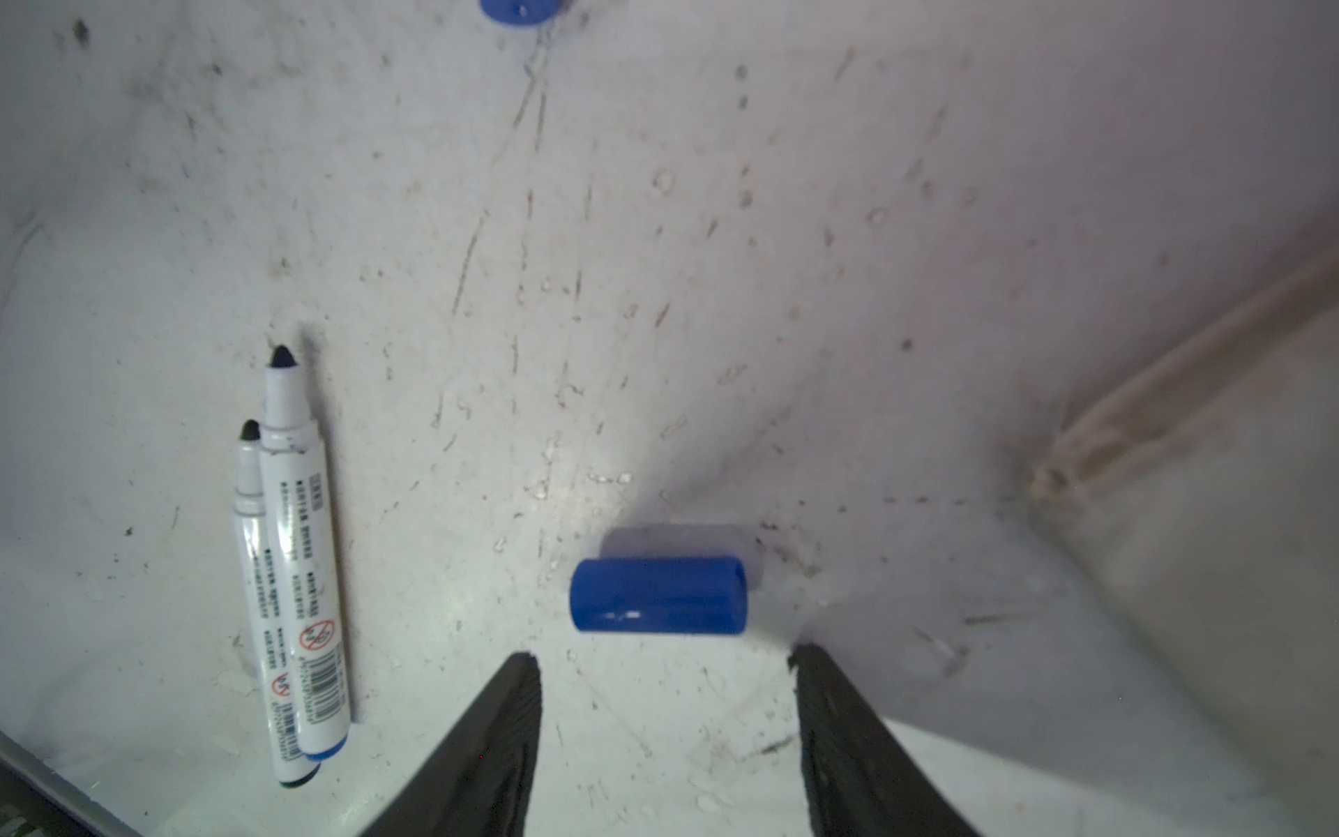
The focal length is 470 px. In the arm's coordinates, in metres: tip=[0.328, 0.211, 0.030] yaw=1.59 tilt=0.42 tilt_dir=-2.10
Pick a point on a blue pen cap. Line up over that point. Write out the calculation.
Blue pen cap: pixel (630, 594)
Spot straight below the gripper: (674, 635)
Offset right in the picture ~ -0.005 m
Offset up in the picture ~ 0.016 m
Picture right, in the arm's axes = (cos(yaw), sin(yaw)) = (cos(1.59), sin(1.59)) = (-0.019, 1.000)
Picture up, in the arm's axes = (-sin(yaw), cos(yaw)) = (-1.000, -0.019)
Move = offset right * picture right + offset up * picture up = -0.005 * (-0.019, 1.000) + 0.016 * (-1.000, -0.019) = (-0.016, -0.005) m
Target = tip + move = (0.328, 0.211) + (-0.016, -0.005) = (0.312, 0.206) m
Length of the move = sqrt((-0.016)**2 + (-0.005)**2) = 0.017 m
Lined up already (within 0.02 m)? 0.017 < 0.02, so yes
